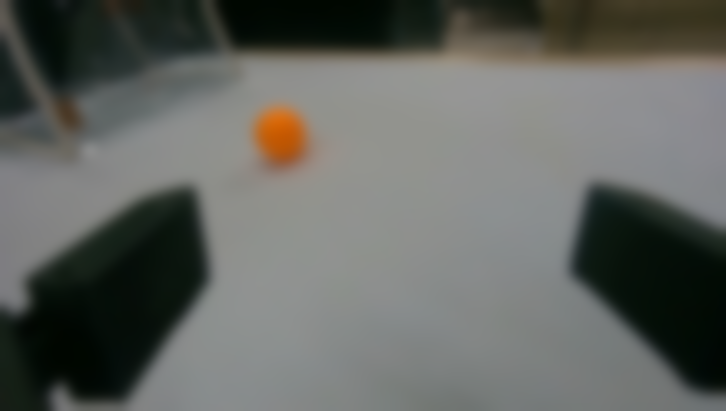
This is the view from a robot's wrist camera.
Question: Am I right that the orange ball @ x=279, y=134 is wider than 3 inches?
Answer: No

